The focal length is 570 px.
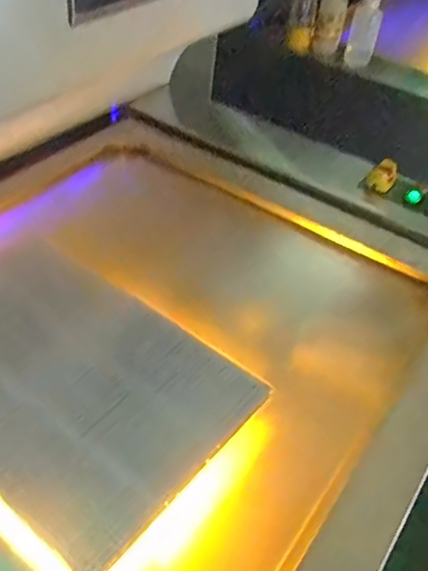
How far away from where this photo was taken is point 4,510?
0.635 m

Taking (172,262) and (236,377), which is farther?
(172,262)

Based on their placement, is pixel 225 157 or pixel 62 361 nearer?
pixel 62 361

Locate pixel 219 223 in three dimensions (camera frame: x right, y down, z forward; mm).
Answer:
(11, -131, 1189)

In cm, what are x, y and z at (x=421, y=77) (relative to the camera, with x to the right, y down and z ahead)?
(56.5, -56.7, 156.0)

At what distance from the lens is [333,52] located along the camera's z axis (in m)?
1.707

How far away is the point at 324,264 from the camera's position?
110.5 centimetres

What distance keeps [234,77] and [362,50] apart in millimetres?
399

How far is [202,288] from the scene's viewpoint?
4.191 ft

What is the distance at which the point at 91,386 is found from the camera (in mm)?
830

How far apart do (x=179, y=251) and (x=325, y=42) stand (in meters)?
0.873

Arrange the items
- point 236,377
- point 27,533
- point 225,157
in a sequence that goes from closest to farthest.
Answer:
1. point 27,533
2. point 236,377
3. point 225,157

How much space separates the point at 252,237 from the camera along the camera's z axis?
1166 mm

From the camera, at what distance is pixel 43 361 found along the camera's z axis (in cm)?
84.0

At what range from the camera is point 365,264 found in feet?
3.432

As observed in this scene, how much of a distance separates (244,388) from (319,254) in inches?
15.43

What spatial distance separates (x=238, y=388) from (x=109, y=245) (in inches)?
23.22

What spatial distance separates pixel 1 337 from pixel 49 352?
82 mm

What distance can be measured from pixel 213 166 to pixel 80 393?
22.89 inches

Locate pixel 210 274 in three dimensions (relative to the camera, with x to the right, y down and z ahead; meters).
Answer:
(-0.007, -0.025, 1.258)

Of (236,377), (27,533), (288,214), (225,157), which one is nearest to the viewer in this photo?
(27,533)

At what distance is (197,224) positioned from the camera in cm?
121.3

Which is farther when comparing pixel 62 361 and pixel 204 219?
pixel 204 219
